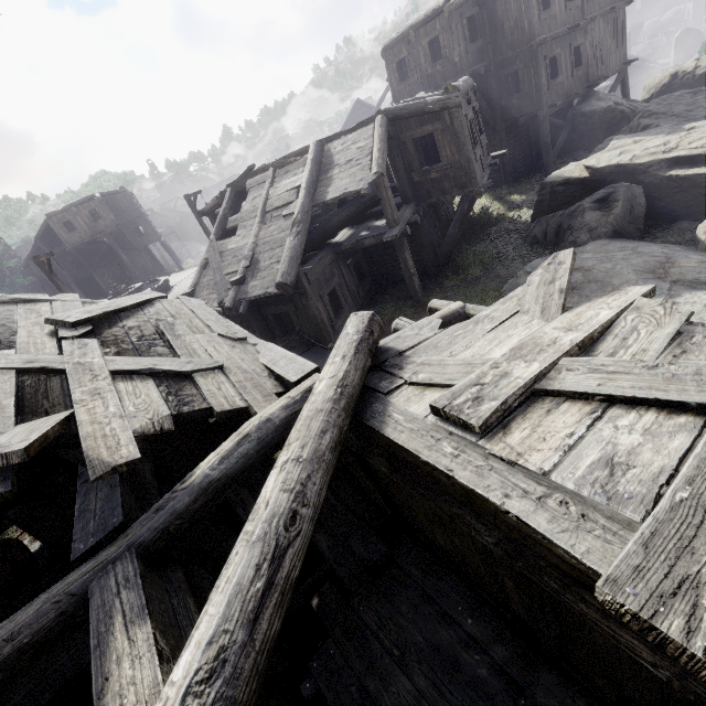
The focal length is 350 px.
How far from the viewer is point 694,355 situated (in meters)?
2.90

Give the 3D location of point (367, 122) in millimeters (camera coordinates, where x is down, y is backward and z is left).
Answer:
(-8944, -13727, -579)

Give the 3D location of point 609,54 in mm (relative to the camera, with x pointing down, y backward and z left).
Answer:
(-16629, -19672, -14293)

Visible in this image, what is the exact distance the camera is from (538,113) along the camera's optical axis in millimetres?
17297

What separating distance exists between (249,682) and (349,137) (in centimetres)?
1346

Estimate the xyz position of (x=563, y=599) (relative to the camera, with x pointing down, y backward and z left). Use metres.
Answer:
(1.53, -2.19, -1.30)

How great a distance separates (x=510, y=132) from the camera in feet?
64.0

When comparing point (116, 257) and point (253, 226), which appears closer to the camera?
point (253, 226)

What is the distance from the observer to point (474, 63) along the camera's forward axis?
56.6ft

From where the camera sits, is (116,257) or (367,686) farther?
(116,257)

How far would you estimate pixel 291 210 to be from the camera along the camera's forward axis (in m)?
11.7

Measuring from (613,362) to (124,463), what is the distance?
163 inches

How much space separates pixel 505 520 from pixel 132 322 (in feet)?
19.1

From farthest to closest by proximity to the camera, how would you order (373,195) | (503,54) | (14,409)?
1. (503,54)
2. (373,195)
3. (14,409)

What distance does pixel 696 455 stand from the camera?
199 cm

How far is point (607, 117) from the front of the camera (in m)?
16.7

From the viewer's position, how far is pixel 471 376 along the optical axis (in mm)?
3125

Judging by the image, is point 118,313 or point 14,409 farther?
point 118,313

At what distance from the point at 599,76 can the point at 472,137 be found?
1401 centimetres

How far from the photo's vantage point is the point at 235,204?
14695 mm

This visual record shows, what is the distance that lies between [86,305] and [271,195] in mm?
8493

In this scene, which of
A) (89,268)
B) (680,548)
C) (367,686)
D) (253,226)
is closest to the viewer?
(680,548)

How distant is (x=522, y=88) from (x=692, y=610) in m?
22.4
